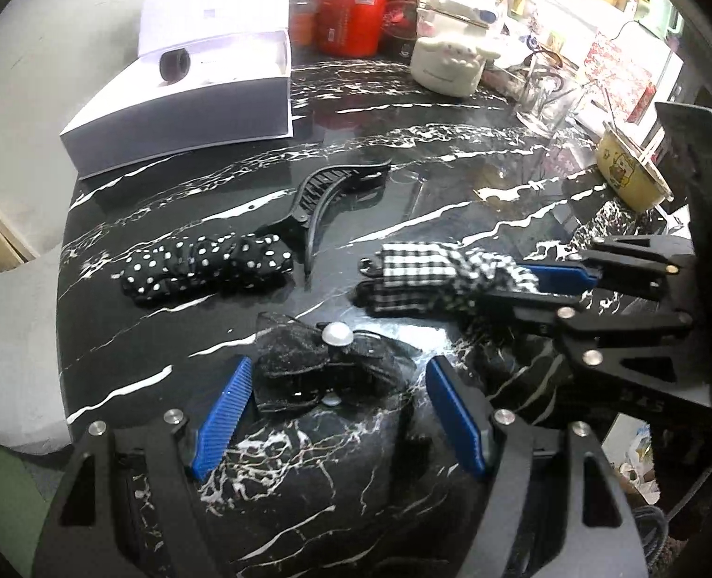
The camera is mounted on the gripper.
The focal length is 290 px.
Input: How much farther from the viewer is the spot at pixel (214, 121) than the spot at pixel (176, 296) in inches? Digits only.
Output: 1.7
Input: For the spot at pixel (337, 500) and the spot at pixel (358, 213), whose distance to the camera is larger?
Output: spot at pixel (358, 213)
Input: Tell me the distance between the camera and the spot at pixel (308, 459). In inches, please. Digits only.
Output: 4.4
